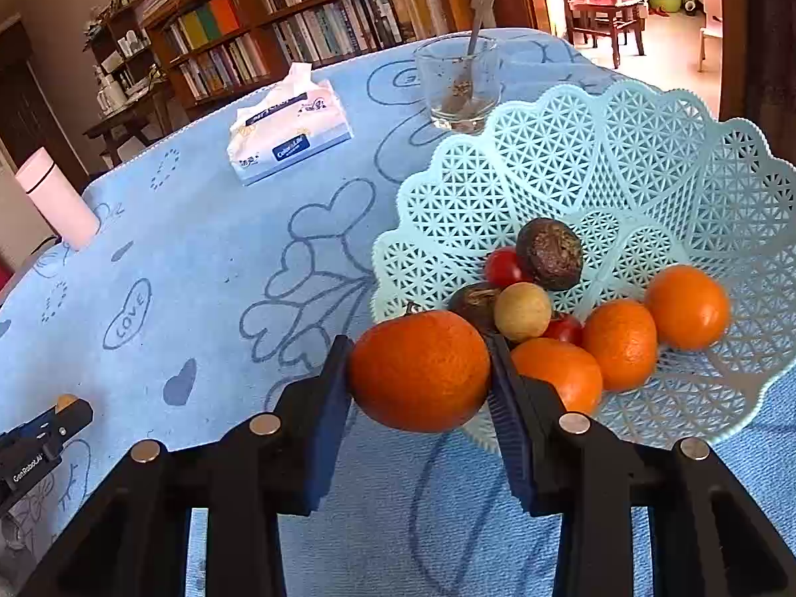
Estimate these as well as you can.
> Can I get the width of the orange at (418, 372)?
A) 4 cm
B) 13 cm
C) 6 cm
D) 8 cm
A
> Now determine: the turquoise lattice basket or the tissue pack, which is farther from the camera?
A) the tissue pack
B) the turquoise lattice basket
A
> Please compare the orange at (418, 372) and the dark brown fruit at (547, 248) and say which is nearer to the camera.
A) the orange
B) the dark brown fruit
A
